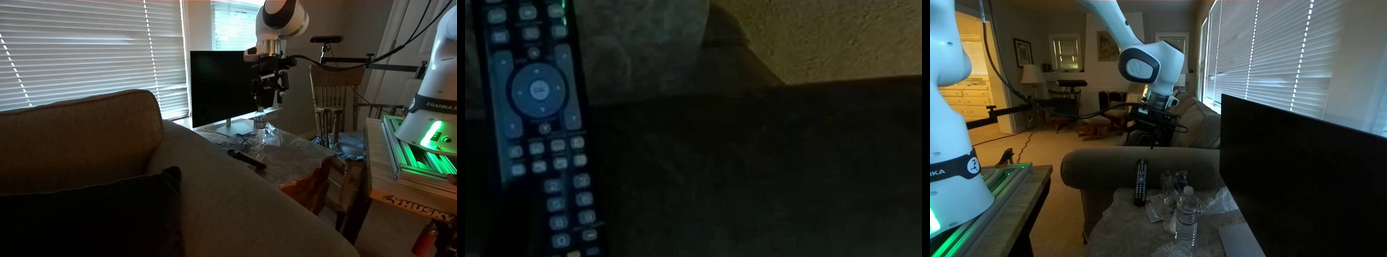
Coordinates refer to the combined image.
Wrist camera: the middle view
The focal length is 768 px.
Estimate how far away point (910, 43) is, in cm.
130.3
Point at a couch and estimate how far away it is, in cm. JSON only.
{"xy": [821, 172], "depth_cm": 45.1}
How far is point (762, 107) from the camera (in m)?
0.489
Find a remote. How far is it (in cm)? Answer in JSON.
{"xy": [534, 78], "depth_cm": 35.2}
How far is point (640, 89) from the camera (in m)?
0.476
